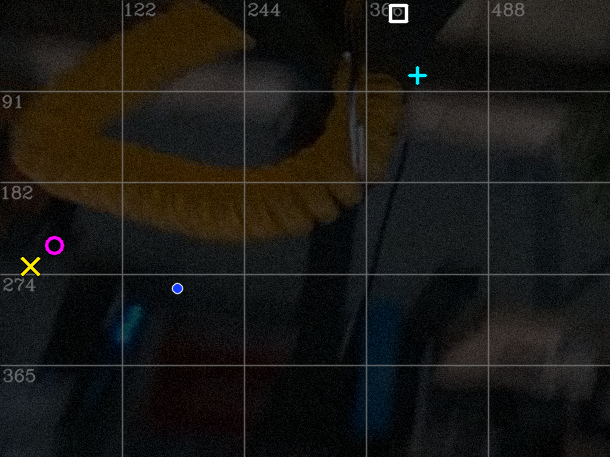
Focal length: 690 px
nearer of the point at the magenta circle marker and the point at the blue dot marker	The point at the magenta circle marker.
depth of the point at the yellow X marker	267.3 cm.
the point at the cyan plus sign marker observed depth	73.2 cm.
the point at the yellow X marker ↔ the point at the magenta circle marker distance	15.5 cm.
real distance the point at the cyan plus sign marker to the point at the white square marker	68.2 cm.
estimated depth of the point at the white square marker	7.5 cm.
